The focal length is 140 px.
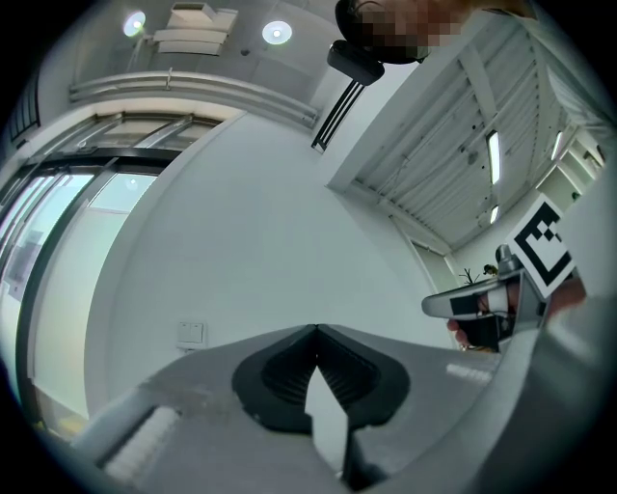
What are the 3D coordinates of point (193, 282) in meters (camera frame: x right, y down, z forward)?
(-0.398, 0.104, 0.396)

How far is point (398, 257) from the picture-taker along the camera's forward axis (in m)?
1.254

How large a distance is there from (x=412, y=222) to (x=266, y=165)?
226.6 centimetres

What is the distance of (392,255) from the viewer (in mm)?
1207

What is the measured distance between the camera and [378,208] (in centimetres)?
171.9

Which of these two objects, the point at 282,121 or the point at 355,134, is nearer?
the point at 355,134

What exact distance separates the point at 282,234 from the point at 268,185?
1.394ft

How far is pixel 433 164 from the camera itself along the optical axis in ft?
4.662

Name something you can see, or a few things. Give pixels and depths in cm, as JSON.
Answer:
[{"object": "wall switch", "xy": [191, 335], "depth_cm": 29.7}]

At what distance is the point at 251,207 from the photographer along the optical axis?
70.7 cm

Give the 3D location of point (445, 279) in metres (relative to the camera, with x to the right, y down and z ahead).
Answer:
(2.842, 0.617, 2.482)

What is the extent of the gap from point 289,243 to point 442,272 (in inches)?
136.65

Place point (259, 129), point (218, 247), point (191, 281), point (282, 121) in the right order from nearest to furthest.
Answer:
1. point (191, 281)
2. point (218, 247)
3. point (259, 129)
4. point (282, 121)

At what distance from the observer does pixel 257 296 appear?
48.4cm

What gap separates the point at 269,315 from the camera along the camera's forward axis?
0.466 m

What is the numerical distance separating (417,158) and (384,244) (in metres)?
1.223

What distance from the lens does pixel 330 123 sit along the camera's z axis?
5.705 feet

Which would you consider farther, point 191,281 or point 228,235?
point 228,235
